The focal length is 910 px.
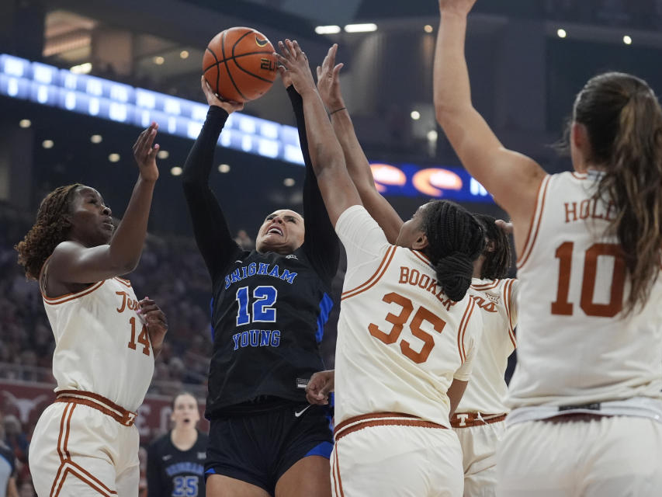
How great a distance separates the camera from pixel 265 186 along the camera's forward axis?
103ft

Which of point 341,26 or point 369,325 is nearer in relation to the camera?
point 369,325

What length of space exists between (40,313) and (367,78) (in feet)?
56.2

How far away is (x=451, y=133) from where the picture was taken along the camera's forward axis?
117 inches

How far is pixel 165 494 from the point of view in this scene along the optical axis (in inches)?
327

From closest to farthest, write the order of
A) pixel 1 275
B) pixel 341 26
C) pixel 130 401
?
pixel 130 401 < pixel 1 275 < pixel 341 26

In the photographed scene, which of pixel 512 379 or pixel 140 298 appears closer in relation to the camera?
pixel 512 379

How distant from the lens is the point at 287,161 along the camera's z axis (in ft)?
95.4

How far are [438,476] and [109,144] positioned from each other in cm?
2575

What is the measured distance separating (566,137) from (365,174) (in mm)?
1712

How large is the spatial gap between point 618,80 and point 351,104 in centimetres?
3121

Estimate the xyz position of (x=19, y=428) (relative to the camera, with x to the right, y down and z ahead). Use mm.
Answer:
(-4892, 2817, 14167)

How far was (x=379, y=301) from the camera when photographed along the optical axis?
12.2 feet

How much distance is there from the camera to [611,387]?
105 inches

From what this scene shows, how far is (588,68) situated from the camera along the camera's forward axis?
111 feet

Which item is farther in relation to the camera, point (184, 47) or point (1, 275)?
point (184, 47)

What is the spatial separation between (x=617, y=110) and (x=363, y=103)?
30867 mm

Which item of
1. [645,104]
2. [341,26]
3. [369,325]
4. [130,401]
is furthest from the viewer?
[341,26]

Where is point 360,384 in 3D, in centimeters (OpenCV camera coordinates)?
(12, 55, 367)

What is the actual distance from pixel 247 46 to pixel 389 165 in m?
23.9

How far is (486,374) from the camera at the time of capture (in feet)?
16.1

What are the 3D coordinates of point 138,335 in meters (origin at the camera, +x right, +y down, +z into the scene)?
(-1.03, 0.47, 4.83)

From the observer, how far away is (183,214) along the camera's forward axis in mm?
30768
